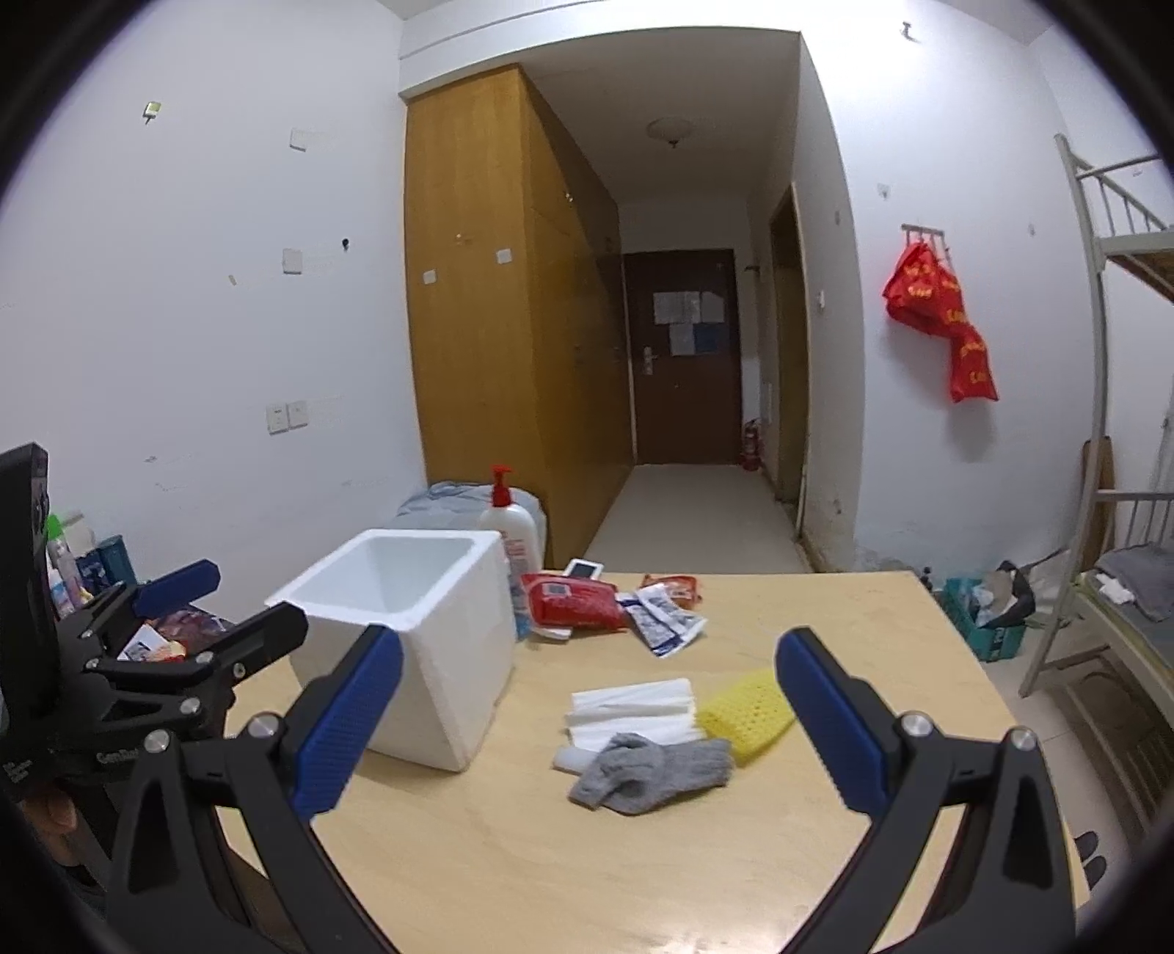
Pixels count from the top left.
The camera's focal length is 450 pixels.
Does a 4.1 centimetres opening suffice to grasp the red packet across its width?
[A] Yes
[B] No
B
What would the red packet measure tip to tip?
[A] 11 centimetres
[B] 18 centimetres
A
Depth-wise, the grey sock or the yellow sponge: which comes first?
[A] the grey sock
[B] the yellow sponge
A
